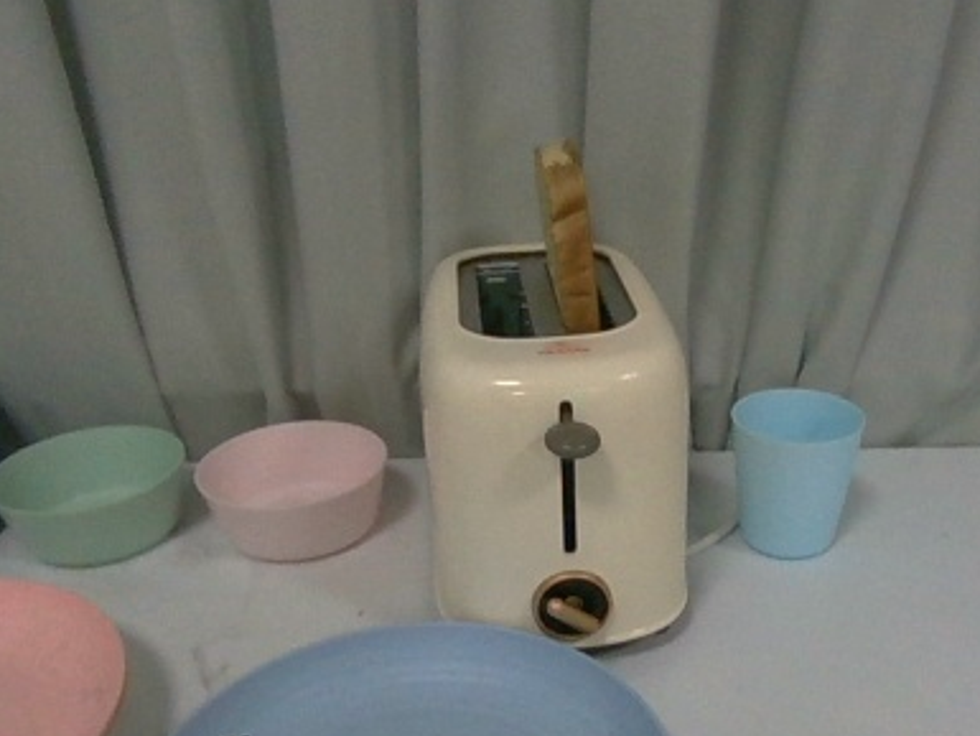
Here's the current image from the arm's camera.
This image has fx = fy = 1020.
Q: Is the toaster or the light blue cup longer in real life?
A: The toaster.
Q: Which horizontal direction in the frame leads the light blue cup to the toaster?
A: Left.
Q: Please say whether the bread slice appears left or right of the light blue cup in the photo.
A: Left.
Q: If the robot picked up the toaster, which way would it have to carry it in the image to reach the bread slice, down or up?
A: Up.
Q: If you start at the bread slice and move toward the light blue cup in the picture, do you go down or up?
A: Down.
